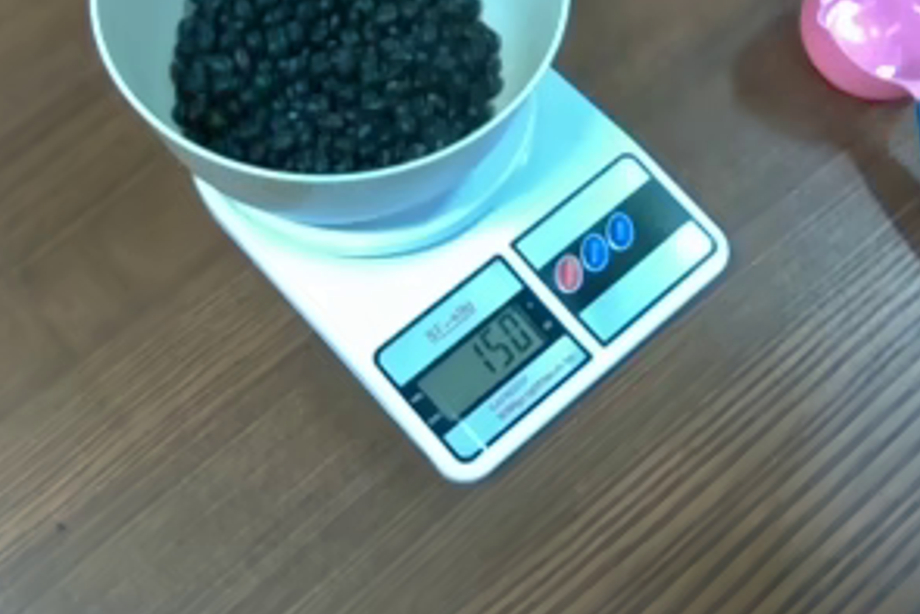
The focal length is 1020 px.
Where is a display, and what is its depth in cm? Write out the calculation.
Location: (506, 341)
Opposite edges: (435, 401), (532, 318)
Size in the image = sqrt((532 - 435)**2 + (401 - 318)**2) = 128 px
Actual size ~ 5.1 cm
Depth = focal length * actual size / size in the image = 1020 * 5.1 / 128 = 40.6 cm
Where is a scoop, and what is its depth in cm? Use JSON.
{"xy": [893, 14], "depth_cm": 43.1}
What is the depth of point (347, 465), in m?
0.395
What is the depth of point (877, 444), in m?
0.396
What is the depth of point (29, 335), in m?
0.416
